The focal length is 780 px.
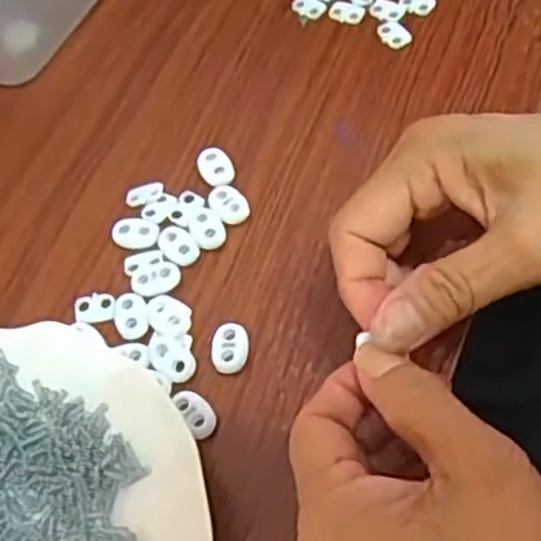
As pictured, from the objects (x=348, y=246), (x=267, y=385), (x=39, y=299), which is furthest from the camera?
(x=39, y=299)

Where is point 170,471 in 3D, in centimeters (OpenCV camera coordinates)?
(-3.8, 7.7, 29.5)

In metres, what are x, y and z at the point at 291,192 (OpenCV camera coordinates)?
(0.010, -0.037, 0.380)

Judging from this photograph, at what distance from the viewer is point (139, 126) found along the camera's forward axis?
0.41m

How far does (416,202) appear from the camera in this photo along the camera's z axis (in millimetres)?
269

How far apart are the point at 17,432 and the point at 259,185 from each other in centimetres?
15.8

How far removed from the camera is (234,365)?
0.33 m

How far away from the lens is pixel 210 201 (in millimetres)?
377

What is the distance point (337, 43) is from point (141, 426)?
23.8 cm

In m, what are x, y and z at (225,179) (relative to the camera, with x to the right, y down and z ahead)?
(-0.021, -0.044, 0.384)

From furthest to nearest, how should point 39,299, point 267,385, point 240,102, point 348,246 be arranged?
point 240,102 → point 39,299 → point 267,385 → point 348,246

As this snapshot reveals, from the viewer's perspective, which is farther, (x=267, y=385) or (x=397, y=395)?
(x=267, y=385)

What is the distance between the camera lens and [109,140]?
0.42 meters

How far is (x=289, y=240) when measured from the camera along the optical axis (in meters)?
0.37

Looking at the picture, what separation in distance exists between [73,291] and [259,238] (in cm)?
9.0

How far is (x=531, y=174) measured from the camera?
25.1 cm

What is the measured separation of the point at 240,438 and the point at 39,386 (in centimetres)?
8.6

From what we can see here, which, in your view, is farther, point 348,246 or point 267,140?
point 267,140

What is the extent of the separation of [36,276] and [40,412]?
0.268 feet

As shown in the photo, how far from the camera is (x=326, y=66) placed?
0.42 meters

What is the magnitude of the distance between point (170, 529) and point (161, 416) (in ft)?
0.15

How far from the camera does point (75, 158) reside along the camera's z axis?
16.41 inches
